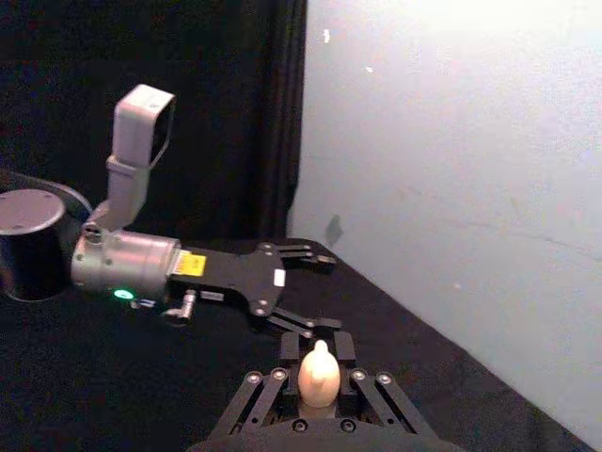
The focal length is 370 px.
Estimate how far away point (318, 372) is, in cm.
12.9
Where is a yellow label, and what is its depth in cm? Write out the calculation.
Position in the image: (191, 264)
Endpoints: (178, 261), (203, 269)
Size in the image = √((203 - 178)² + (269 - 261)²) = 26 px
Physical size ≈ 2.3 cm
Depth = focal length · physical size / size in the image = 370 · 2.3 / 26 = 32.7 cm
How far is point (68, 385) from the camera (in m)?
0.35
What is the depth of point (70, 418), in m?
0.31
